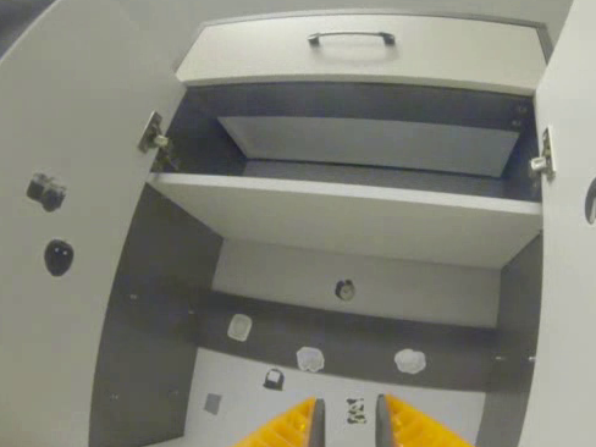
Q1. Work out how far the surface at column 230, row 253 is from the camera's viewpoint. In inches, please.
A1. 26.9 in

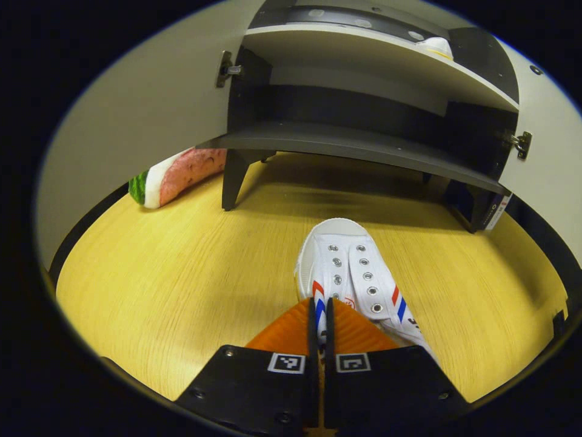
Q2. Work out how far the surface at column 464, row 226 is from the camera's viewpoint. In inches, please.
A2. 10.7 in

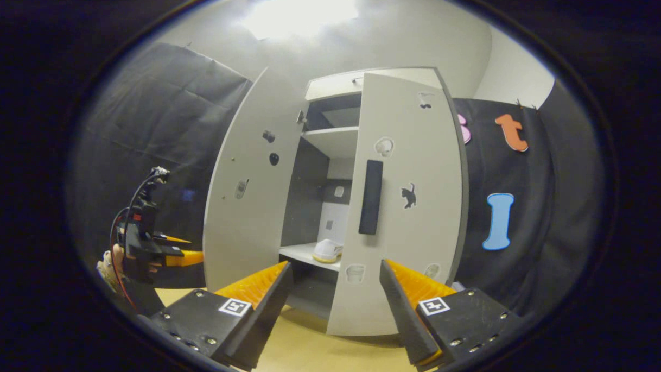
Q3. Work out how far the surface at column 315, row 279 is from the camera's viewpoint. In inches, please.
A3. 24.2 in

